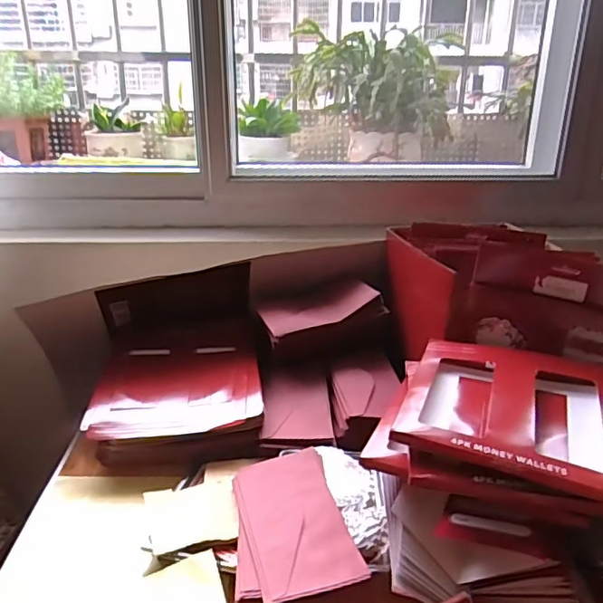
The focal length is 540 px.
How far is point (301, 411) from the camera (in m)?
0.75
